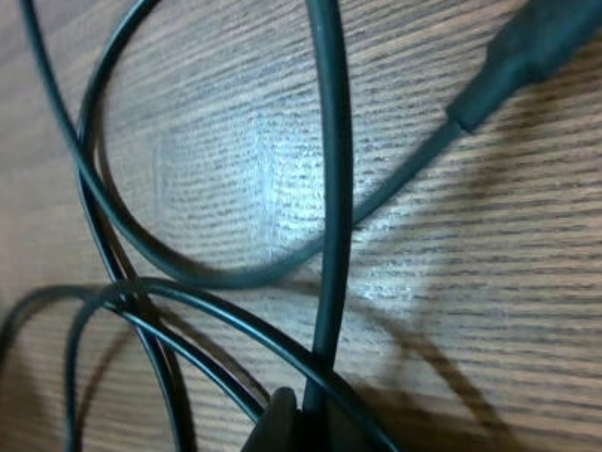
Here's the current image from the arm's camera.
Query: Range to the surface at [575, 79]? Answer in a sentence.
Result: The surface at [575, 79] lies at roughly 7.5 cm from the camera.
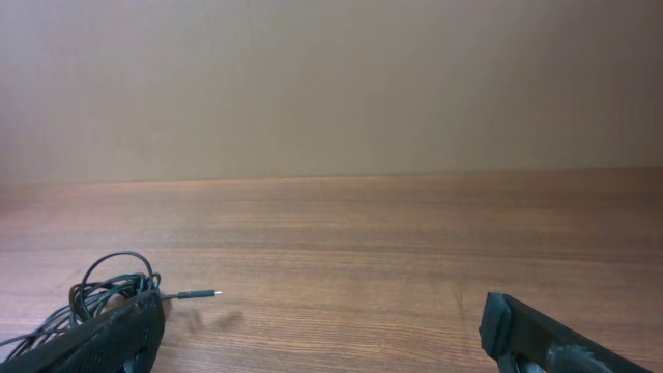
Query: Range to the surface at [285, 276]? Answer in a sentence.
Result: The surface at [285, 276] lies at roughly 39.3 cm from the camera.
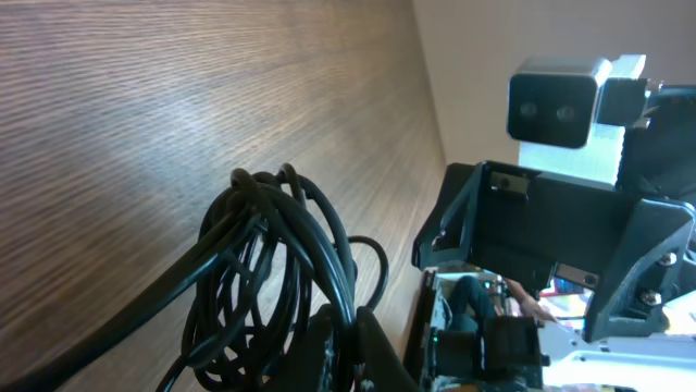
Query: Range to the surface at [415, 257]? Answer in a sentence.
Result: The surface at [415, 257] lies at roughly 18.0 cm from the camera.
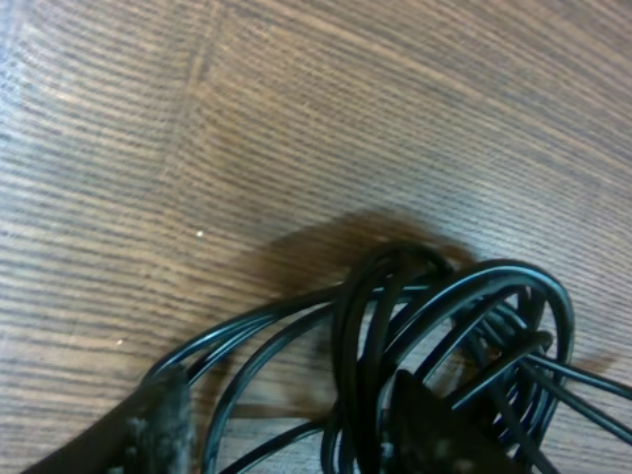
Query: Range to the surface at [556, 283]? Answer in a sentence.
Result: The surface at [556, 283] lies at roughly 12.2 cm from the camera.
